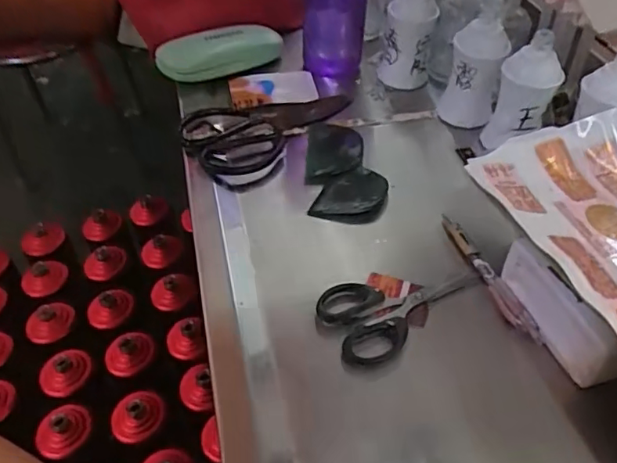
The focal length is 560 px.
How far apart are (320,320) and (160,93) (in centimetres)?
118.9

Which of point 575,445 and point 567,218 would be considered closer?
point 575,445

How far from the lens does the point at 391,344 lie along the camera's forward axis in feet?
1.322

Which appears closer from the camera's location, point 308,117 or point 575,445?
point 575,445

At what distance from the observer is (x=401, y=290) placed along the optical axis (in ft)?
1.439

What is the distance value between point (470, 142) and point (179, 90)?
31.9 centimetres

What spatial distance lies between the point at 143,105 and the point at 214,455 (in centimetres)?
106.6

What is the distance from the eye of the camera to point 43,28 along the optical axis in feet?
3.920

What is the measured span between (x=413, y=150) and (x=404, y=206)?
6.5 centimetres

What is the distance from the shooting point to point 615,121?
0.480m

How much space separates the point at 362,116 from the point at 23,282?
69.0 cm

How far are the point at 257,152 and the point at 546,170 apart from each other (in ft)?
0.865

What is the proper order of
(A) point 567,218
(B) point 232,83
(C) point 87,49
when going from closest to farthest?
1. (A) point 567,218
2. (B) point 232,83
3. (C) point 87,49

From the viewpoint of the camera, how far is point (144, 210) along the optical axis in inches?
41.96

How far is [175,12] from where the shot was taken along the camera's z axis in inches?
30.41

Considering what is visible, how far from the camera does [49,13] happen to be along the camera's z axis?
1.159 m

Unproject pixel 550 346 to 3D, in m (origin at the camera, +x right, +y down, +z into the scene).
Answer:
(0.172, 0.082, 0.401)

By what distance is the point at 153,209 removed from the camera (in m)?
1.107

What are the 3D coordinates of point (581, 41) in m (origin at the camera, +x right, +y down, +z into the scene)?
(0.273, -0.191, 0.561)

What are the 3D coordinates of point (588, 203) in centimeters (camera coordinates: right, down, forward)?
(22.2, -2.2, 44.5)

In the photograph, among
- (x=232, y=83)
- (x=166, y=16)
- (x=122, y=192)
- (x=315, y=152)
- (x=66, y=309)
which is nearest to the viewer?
(x=315, y=152)

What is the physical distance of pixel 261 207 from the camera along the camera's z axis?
1.686 feet

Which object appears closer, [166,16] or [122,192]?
[166,16]
